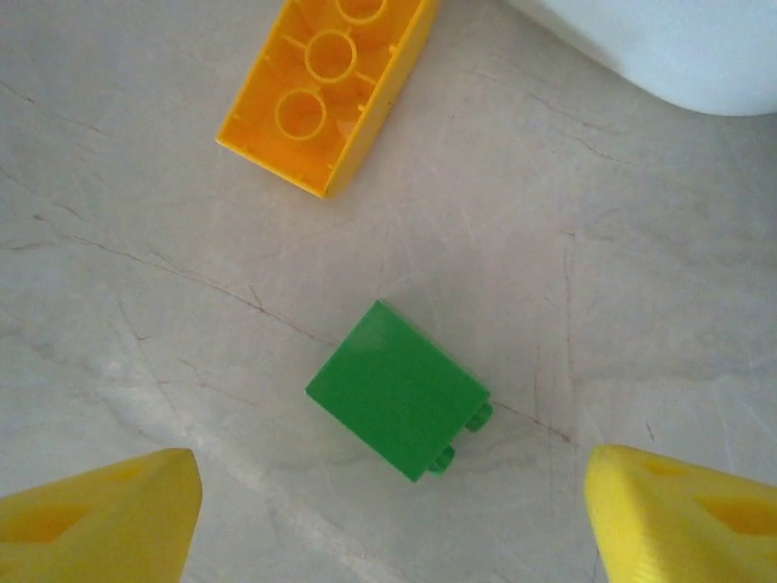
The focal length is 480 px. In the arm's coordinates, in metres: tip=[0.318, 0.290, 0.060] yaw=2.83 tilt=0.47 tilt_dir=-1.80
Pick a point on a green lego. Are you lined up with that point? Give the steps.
Green lego: at (390, 385)
Spot straight below the gripper: (395, 429)
Offset right in the picture ≈ -0.001 m
Offset up in the picture ≈ 0.011 m
Picture right, in the arm's axes = (cos(yaw), sin(yaw)) = (cos(2.83), sin(2.83)) = (-0.952, 0.307)
Picture up, in the arm's axes = (-sin(yaw), cos(yaw)) = (-0.307, -0.952)
Move = offset right · picture right + offset up · picture up = -0.001 · (-0.952, 0.307) + 0.011 · (-0.307, -0.952) = (-0.002, -0.011) m
Target = tip + move = (0.318, 0.290) + (-0.002, -0.011) = (0.316, 0.279) m
Distance to move = √((-0.002)² + (-0.011)²) = 0.011 m
Lined up (within 0.02 m)? 0.011 < 0.02, so yes
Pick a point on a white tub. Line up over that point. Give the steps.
White tub: at (702, 55)
Spot straight below the gripper: (395, 429)
Offset right in the picture ≈ 0.064 m
Offset up in the picture ≈ 0.083 m
Picture right, in the arm's axes = (cos(yaw), sin(yaw)) = (cos(2.83), sin(2.83)) = (-0.952, 0.307)
Picture up, in the arm's axes = (-sin(yaw), cos(yaw)) = (-0.307, -0.952)
Move = offset right · picture right + offset up · picture up = 0.064 · (-0.952, 0.307) + 0.083 · (-0.307, -0.952) = (-0.086, -0.059) m
Target = tip + move = (0.318, 0.290) + (-0.086, -0.059) = (0.232, 0.231) m
Distance to move = √((-0.086)² + (-0.059)²) = 0.104 m
Already lined up (within 0.02 m)? 0.104 ≥ 0.02, so no
